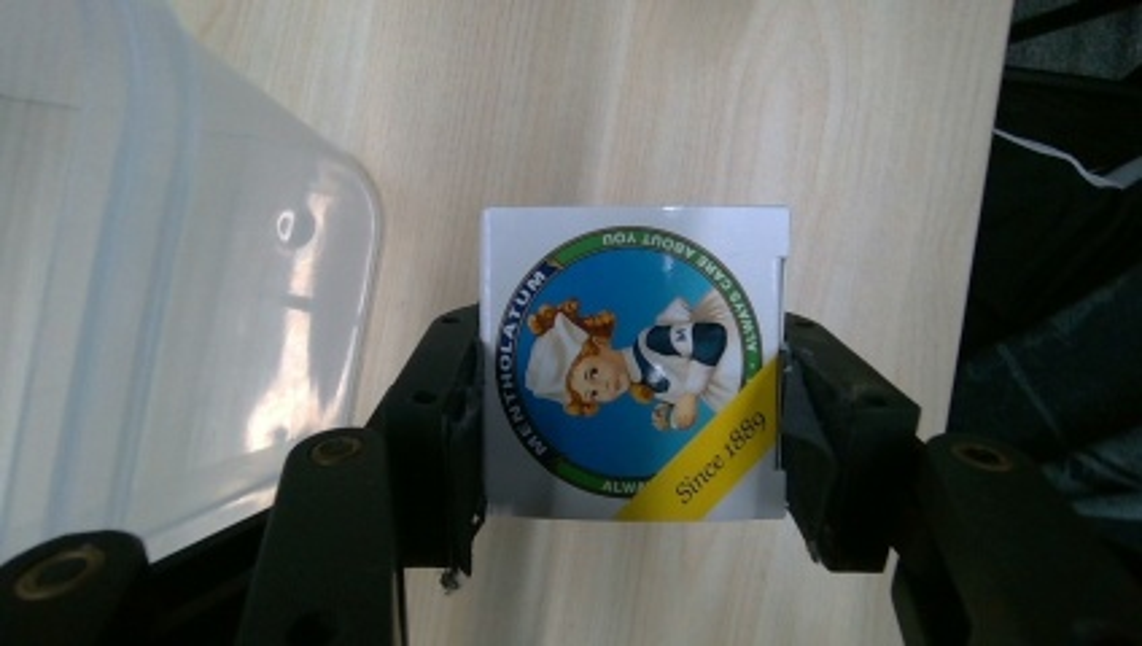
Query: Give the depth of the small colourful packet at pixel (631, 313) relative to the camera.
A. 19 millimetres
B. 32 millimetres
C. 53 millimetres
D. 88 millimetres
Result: D. 88 millimetres
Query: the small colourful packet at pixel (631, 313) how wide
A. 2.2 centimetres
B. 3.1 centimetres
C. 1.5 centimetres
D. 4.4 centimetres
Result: D. 4.4 centimetres
